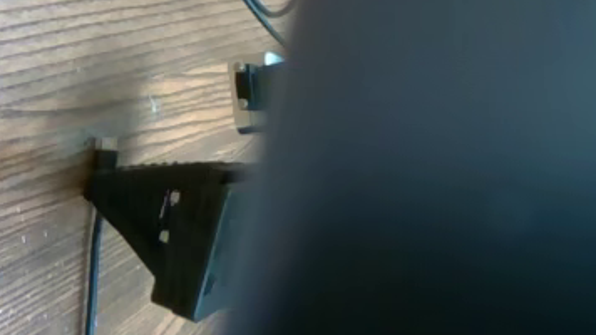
Q1. Which has the lower depth value, pixel (151, 97) or pixel (211, 290)?
A1. Pixel (211, 290)

Q2. Which has the lower depth value, pixel (230, 42) or pixel (19, 180)?
A2. Pixel (19, 180)

Q3. Which has the lower depth value, pixel (136, 29) or pixel (29, 263)?
A3. Pixel (29, 263)

Q4. Calculate the distance from pixel (230, 42) to pixel (136, 29). [centimetres]
A4. 11.0 cm

Q5. Between pixel (29, 263) and pixel (19, 180), how far is it (centimetres)?
A5. 4.3 cm

Q6. How far is pixel (111, 19) from me, looking through this camera (centimetres)?
A6. 33.2 cm

